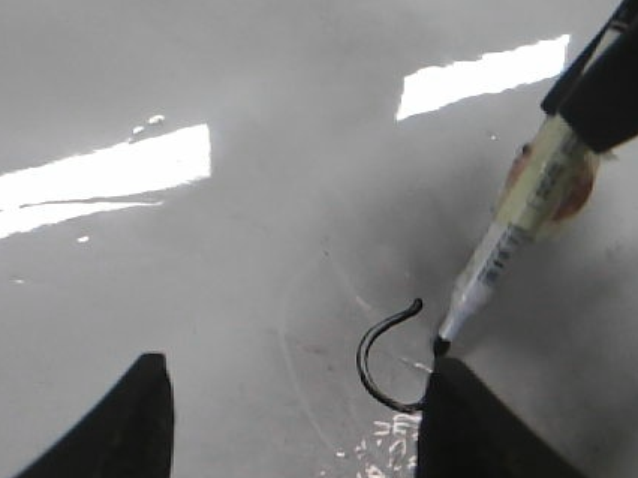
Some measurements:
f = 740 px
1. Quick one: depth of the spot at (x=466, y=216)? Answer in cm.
32.5
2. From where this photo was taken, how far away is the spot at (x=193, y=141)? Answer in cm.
27.2
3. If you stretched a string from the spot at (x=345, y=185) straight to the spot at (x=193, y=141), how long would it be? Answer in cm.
6.5
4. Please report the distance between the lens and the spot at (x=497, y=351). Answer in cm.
29.7
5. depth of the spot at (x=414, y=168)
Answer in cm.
32.3
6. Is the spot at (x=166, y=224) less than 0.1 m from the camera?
no
